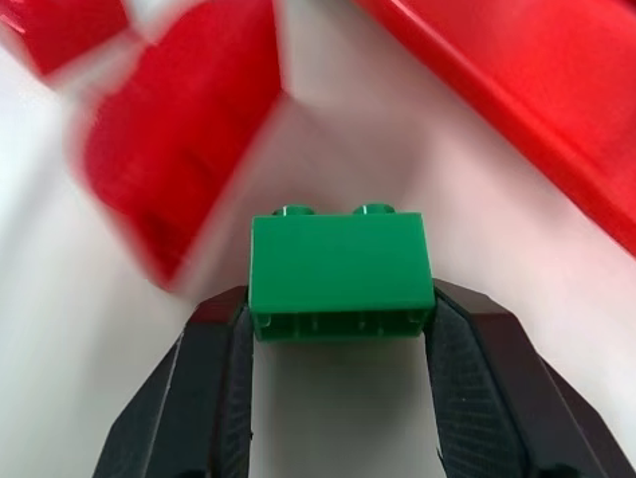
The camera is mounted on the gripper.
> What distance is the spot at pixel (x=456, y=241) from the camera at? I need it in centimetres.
~11.6 cm
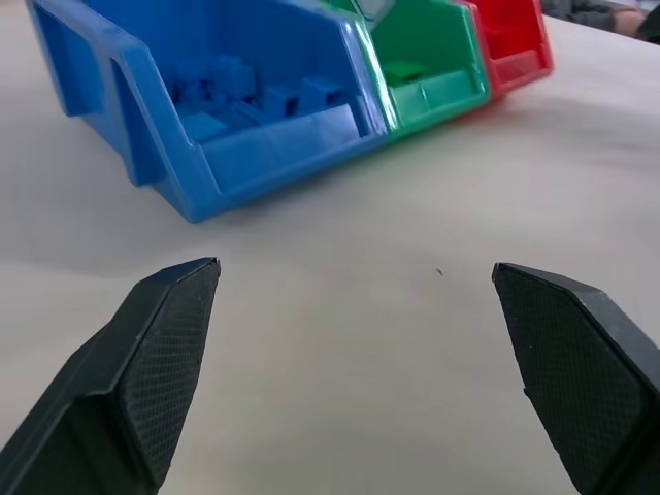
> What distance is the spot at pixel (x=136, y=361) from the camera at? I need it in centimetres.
~6.1 cm
